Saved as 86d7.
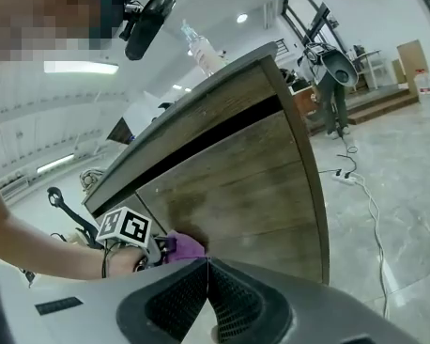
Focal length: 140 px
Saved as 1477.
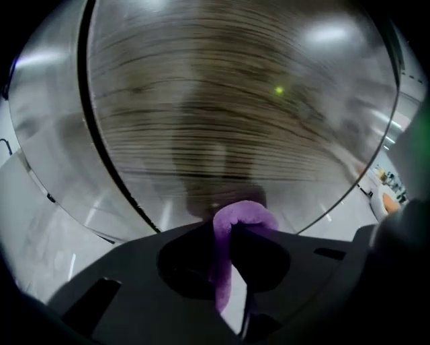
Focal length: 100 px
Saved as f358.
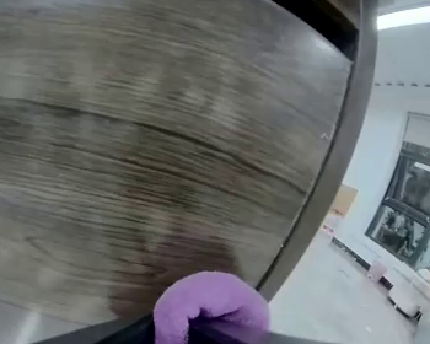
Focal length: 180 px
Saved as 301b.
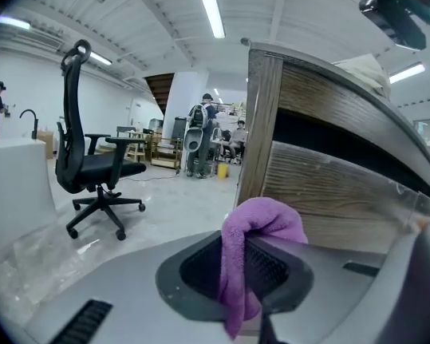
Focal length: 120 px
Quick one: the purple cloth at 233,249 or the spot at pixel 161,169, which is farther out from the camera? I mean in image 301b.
spot at pixel 161,169
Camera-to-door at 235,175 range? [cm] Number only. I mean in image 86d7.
24.8
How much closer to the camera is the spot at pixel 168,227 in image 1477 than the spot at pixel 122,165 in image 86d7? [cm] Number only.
18.9
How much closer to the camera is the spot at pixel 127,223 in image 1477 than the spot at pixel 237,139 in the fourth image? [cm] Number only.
321.5
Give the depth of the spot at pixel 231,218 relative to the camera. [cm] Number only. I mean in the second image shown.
8.4
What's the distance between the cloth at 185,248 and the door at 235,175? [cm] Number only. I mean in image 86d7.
21.9
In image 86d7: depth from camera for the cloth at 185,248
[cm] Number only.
31.1
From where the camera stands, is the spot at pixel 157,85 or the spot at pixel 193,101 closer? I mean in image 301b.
spot at pixel 193,101
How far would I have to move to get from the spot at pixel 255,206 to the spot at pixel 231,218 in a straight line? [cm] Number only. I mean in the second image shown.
2.4
